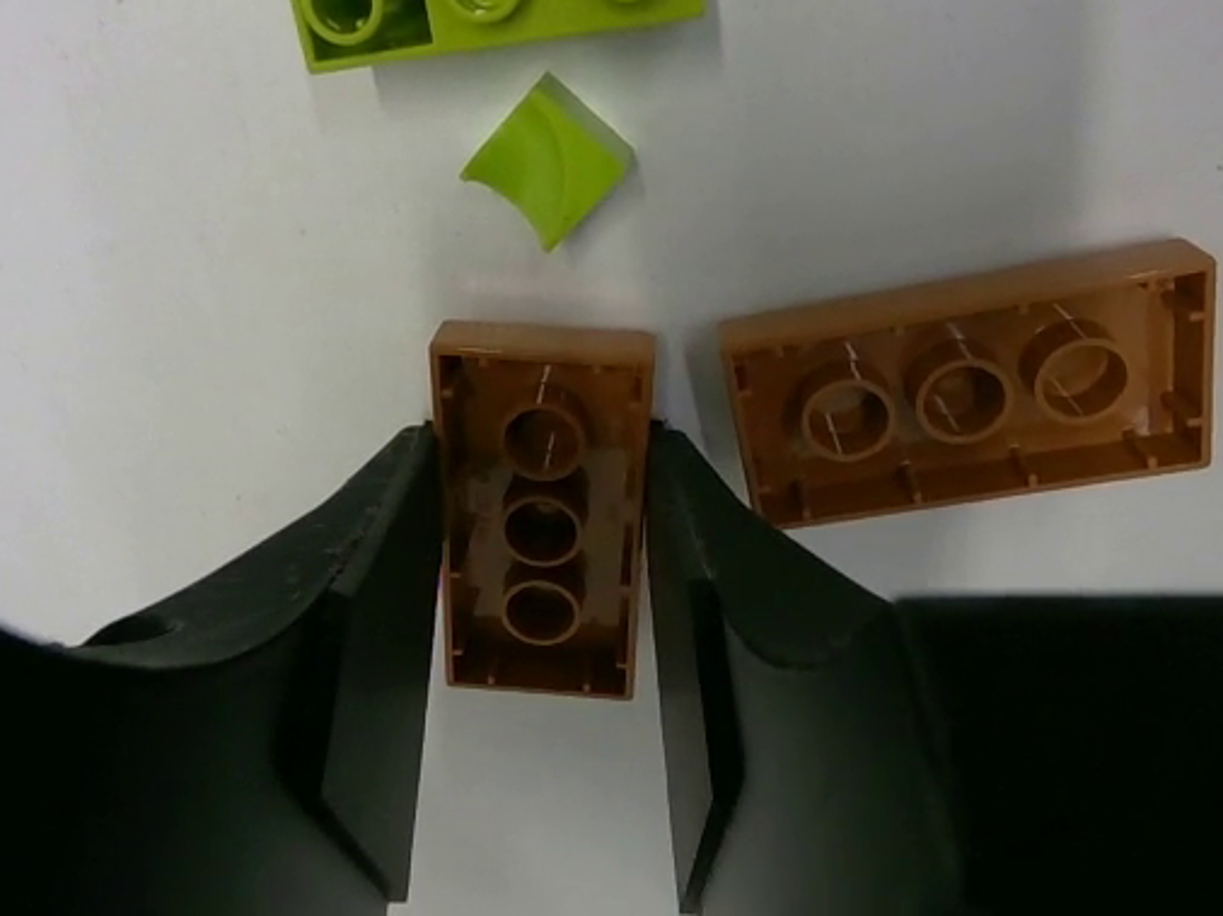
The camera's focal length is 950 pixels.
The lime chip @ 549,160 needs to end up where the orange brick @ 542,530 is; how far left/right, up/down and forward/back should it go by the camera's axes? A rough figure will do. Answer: left: 2 mm, then down: 52 mm, then forward: 22 mm
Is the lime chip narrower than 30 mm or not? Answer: yes
